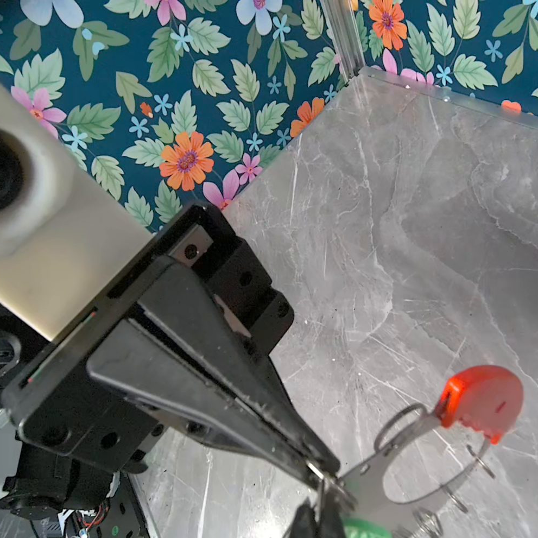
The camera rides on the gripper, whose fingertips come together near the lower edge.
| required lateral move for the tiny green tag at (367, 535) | right |
